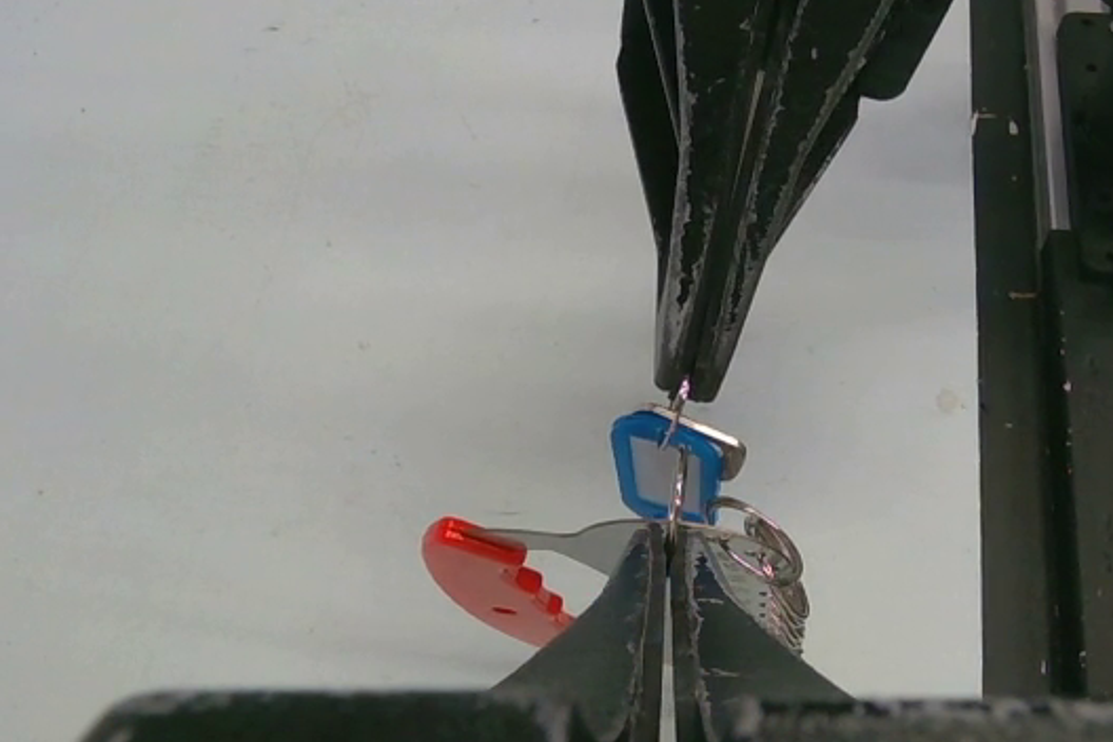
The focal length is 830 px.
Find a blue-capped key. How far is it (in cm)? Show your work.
Location: (643, 466)
Edge pixels: (611, 444), (719, 491)
Size in pixels = sqrt((719 - 611)^2 + (491 - 444)^2) = 118 px
Physical size: about 2.3 cm
Distance from the camera = focal length * physical size / size in pixels = 830 * 2.3 / 118 = 16.2 cm
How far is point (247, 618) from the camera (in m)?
0.39
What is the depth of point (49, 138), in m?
0.53
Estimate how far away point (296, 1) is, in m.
0.57
